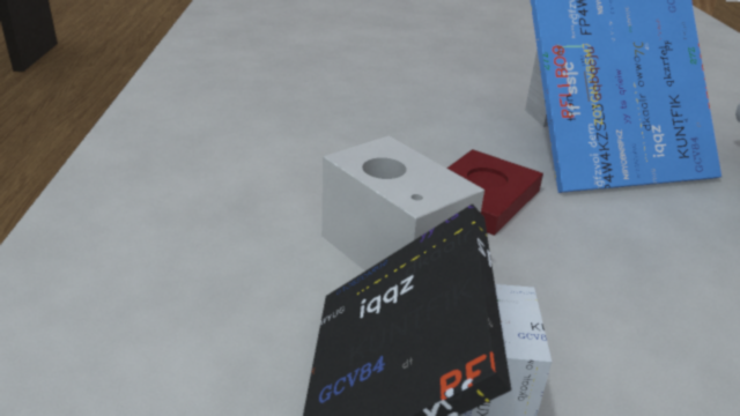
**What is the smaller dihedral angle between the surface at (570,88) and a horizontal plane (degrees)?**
51 degrees

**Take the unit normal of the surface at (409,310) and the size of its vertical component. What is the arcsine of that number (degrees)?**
47 degrees

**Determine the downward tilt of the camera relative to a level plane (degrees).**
32 degrees

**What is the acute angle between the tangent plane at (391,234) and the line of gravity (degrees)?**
0 degrees

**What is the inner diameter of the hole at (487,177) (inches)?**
1 inch

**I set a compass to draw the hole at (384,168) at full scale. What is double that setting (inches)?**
1 inch

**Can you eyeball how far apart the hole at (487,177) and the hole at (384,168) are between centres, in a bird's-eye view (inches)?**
4 inches

